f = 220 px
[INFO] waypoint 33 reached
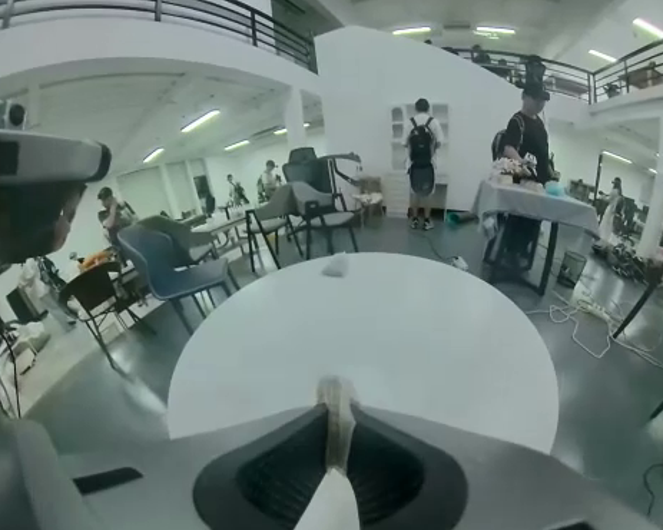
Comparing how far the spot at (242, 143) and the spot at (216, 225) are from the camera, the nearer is the spot at (216, 225).
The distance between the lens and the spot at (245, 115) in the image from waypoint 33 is 15.5 feet.
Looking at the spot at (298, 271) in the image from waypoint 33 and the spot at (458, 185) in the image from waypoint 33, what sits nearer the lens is the spot at (298, 271) in the image from waypoint 33.
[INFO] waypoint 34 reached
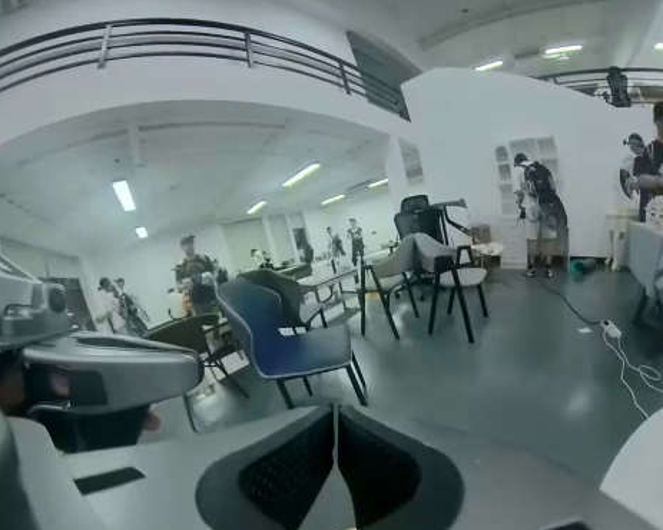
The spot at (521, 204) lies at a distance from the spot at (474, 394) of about 10.0 feet.
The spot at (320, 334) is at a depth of 3.7 feet.
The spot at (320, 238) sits 19.7 feet from the camera.
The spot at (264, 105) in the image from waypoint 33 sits 14.5 feet from the camera.
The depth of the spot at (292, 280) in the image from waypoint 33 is 1.5 feet.
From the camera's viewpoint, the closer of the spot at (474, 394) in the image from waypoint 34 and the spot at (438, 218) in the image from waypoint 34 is the spot at (474, 394) in the image from waypoint 34.
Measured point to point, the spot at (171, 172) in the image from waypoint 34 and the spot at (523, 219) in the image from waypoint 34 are 18.4 feet apart.
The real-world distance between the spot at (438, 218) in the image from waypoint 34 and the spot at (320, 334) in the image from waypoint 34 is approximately 6.9 feet.
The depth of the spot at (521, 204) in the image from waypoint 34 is 8.3 feet.
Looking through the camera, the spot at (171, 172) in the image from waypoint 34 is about 10.1 feet away.
